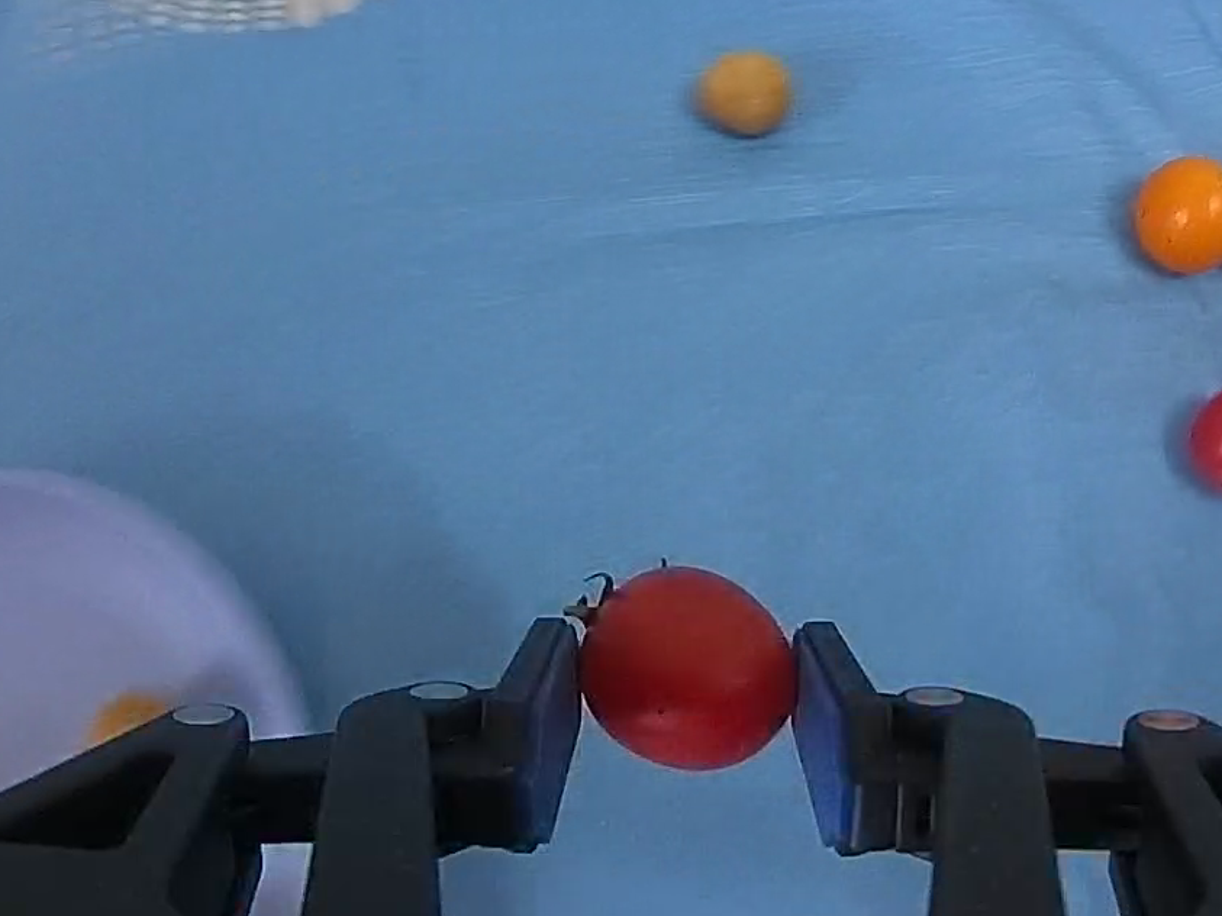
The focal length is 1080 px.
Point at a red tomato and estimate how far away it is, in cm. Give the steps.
Position in the image: (686, 670)
Endpoints: (687, 567), (687, 768)
Size in pixels = 768 - 567 = 201 px
Real size: about 2.7 cm
Distance = focal length * real size / size in pixels = 1080 * 2.7 / 201 = 14.5 cm
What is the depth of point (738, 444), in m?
0.286
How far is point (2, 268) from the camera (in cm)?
29.1
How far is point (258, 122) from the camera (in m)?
0.324
